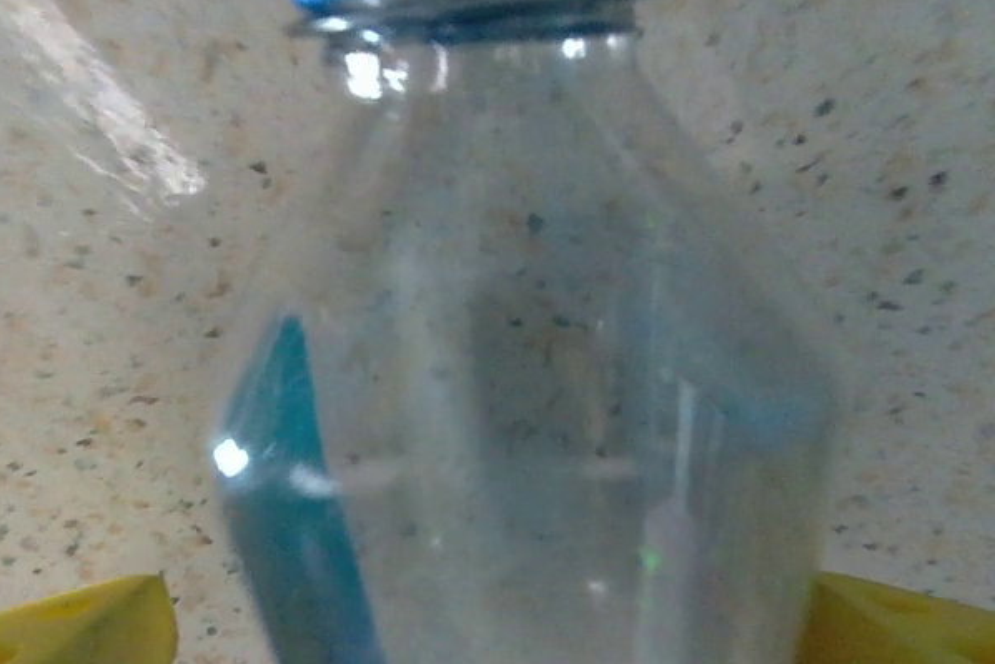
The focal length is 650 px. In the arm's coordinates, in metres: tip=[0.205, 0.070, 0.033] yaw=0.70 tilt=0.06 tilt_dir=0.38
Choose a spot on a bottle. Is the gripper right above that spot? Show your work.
Bottle: pixel (523, 436)
Going straight down, the gripper lands at: (466, 508)
Error right in the picture ≈ 0.009 m
Error up in the picture ≈ 0.014 m
Picture right, in the arm's axes = (cos(yaw), sin(yaw)) = (cos(0.70), sin(0.70)) = (0.765, 0.644)
Picture up, in the arm's axes = (-sin(yaw), cos(yaw)) = (-0.644, 0.765)
Move = error right * picture right + error up * picture up = 0.009 * (0.765, 0.644) + 0.014 * (-0.644, 0.765) = (-0.002, 0.017) m
Target = tip + move = (0.205, 0.070) + (-0.002, 0.017) = (0.203, 0.087) m
Length of the move = sqrt((-0.002)^2 + 0.017^2) = 0.017 m
Lined up (within 0.02 m)? 0.017 < 0.02, so yes
